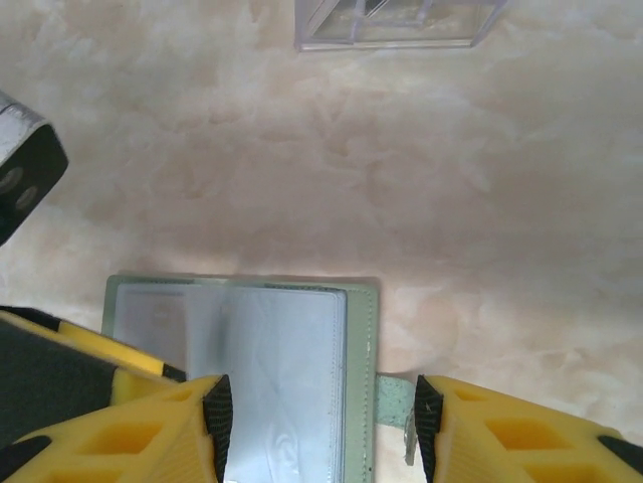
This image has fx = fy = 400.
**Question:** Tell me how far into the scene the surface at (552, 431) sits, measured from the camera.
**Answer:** 0.065 m

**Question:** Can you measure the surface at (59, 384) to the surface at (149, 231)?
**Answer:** 0.160 m

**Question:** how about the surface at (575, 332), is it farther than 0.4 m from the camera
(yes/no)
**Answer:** no

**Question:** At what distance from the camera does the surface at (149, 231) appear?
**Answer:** 0.232 m

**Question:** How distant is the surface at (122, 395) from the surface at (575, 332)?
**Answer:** 0.168 m

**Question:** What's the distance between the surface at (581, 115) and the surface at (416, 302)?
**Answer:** 0.110 m

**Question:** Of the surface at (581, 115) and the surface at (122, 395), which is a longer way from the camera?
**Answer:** the surface at (581, 115)

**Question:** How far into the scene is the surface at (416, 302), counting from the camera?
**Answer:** 0.183 m

